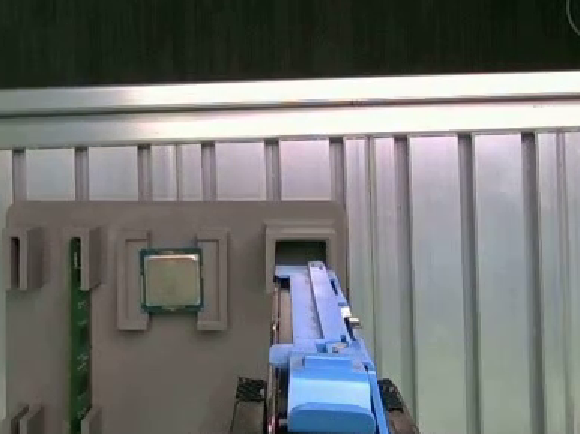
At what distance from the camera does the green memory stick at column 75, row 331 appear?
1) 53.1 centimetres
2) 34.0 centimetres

2) 34.0 centimetres

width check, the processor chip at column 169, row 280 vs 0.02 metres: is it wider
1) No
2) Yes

2) Yes

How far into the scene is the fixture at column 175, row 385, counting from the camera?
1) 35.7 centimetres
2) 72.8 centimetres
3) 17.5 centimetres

1) 35.7 centimetres

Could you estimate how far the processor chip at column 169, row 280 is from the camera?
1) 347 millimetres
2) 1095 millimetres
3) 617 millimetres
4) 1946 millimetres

1) 347 millimetres

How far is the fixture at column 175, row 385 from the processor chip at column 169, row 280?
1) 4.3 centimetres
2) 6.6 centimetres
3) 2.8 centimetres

2) 6.6 centimetres

